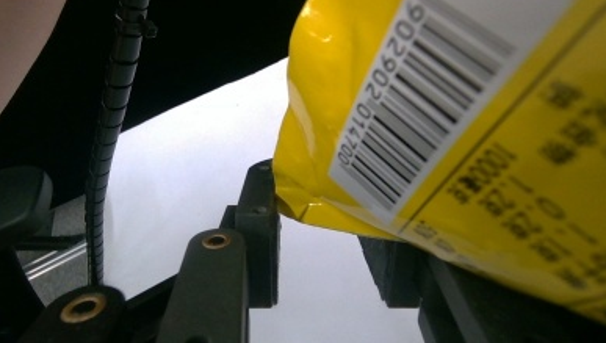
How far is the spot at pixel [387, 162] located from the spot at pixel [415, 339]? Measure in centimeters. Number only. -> 17.1
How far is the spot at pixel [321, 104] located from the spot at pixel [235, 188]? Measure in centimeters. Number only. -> 24.6
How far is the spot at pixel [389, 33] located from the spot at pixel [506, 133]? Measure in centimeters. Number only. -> 2.2
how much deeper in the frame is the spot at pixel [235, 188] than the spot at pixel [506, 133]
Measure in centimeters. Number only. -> 25.8
